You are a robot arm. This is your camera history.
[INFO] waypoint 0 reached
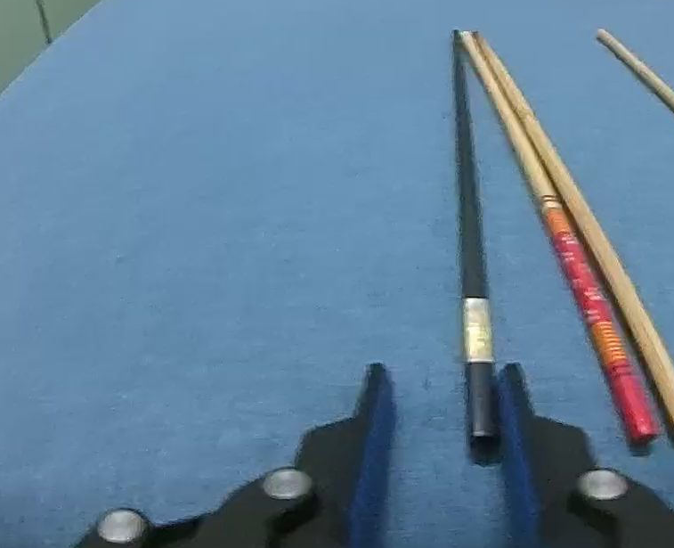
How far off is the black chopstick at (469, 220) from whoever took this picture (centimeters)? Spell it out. Seventeen centimetres.
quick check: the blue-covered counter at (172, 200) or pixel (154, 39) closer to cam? The blue-covered counter at (172, 200).
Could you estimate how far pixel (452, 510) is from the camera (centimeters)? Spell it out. Eleven centimetres.
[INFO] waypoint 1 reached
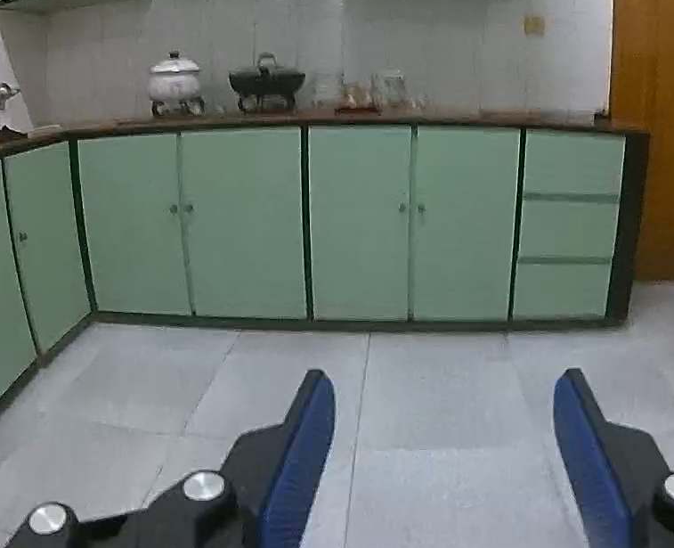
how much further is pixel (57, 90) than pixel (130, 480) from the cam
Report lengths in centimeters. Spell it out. One hundred fifteen centimetres.
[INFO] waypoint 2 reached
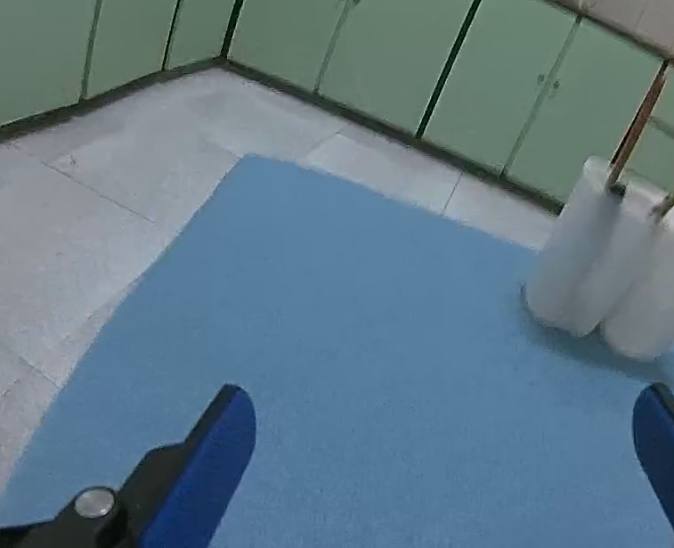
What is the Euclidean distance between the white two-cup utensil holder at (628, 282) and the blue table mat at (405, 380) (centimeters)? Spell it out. Twenty-one centimetres.
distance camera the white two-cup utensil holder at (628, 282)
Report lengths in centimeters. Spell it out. Thirty-nine centimetres.
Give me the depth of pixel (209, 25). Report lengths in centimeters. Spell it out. Two hundred two centimetres.
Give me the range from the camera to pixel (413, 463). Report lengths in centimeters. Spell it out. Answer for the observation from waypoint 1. One hundred thirty-two centimetres.
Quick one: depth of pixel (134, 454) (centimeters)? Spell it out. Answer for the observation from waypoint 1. One hundred thirty-seven centimetres.
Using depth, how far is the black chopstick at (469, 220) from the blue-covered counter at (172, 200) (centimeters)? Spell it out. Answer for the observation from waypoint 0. Eleven centimetres.
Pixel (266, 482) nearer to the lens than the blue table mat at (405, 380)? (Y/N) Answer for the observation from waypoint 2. Y.
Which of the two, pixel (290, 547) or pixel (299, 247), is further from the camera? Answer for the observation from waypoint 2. Pixel (299, 247).
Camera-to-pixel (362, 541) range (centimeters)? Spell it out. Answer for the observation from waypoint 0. Eight centimetres.
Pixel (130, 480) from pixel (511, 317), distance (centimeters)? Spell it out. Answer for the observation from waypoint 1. One hundred forty-two centimetres.
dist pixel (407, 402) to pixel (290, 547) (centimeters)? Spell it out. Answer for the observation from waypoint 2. Twelve centimetres.
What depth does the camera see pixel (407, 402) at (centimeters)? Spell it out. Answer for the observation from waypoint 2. Thirty-one centimetres.
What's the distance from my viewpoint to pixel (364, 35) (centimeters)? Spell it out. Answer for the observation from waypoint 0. Twenty-nine centimetres.
